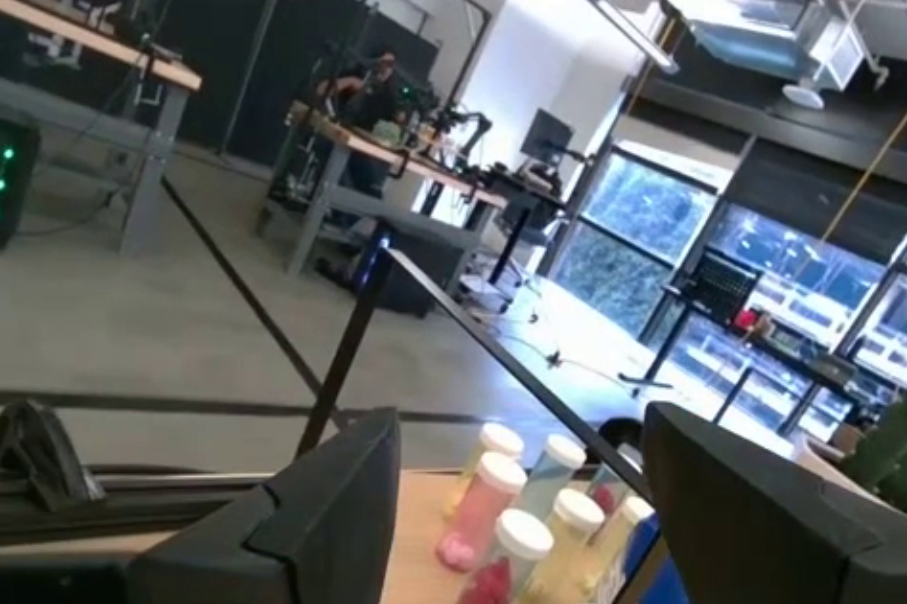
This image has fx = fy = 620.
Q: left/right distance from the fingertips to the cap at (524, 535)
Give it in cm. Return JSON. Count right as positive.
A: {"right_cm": 1.6}
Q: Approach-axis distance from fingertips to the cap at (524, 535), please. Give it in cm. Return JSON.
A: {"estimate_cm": 13.0}
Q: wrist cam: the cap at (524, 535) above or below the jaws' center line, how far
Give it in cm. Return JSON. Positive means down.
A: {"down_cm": 12.6}
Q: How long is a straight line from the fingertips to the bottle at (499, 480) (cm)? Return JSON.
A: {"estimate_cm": 21.2}
